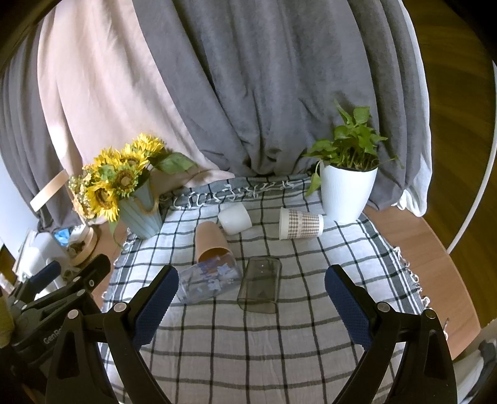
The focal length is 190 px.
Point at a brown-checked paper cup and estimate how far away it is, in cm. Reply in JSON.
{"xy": [295, 225], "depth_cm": 39.4}
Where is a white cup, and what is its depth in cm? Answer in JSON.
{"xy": [233, 218], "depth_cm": 43.9}
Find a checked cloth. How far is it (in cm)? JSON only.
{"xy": [209, 351], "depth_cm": 26.0}
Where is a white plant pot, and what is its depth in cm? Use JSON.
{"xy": [345, 190], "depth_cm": 37.4}
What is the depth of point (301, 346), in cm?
24.9
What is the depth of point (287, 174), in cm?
57.1
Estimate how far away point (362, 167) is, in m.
0.373
